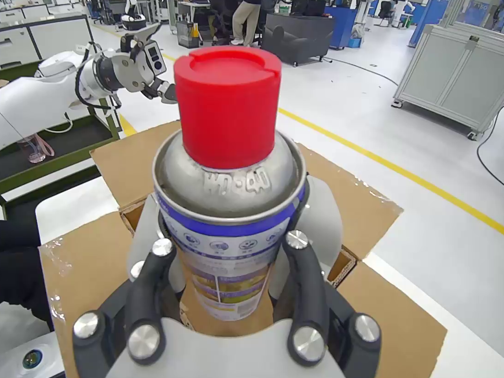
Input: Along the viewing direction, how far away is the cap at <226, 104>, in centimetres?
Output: Roughly 5.9 centimetres from the viewpoint.
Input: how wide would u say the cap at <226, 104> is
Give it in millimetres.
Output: I'd estimate 30 millimetres.
